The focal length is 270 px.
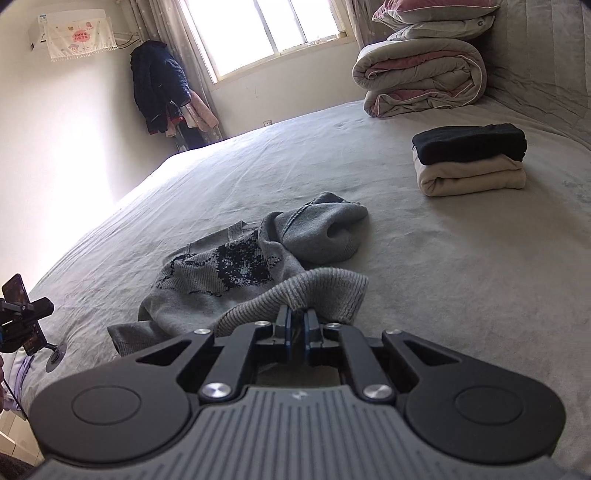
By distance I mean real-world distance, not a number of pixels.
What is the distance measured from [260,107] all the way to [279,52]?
0.58m

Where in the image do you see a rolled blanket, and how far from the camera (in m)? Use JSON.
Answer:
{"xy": [417, 74], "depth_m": 0.740}

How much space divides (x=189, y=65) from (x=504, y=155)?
2.76 meters

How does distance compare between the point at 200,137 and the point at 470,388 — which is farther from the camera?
the point at 200,137

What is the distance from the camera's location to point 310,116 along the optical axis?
51.20 inches

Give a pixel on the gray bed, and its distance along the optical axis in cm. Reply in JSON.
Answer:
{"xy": [443, 295], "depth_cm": 24.5}

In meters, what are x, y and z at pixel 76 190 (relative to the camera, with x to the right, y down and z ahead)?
(-1.634, -0.409, 1.502)

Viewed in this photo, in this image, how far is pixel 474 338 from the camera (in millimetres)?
195

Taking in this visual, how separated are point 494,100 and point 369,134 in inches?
19.67

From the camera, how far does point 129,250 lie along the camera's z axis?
2.135 feet

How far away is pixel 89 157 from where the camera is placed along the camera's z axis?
1612 mm

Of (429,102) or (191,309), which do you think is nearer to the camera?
(191,309)

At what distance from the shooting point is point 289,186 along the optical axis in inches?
23.81

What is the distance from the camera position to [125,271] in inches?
21.72

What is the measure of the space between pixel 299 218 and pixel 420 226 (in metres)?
0.17

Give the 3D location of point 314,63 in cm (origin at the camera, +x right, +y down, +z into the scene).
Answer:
(14.1, -159.3, 201.3)

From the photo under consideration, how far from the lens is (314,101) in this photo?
2228 mm

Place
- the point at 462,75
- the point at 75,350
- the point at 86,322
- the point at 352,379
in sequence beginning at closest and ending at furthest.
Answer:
the point at 352,379, the point at 75,350, the point at 86,322, the point at 462,75

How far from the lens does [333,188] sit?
0.52 metres
